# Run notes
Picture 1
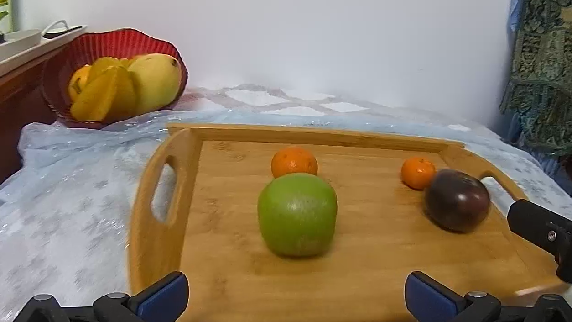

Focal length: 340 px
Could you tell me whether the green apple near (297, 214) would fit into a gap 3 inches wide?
yes
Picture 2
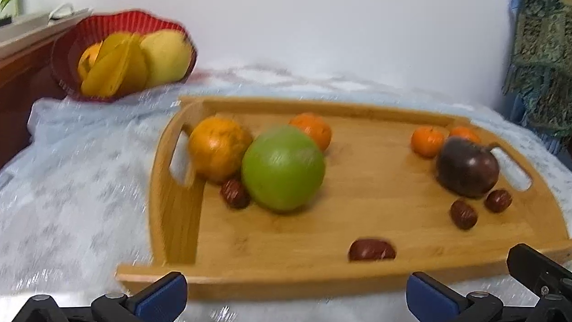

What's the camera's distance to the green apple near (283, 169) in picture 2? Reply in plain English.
About 8.7 inches.
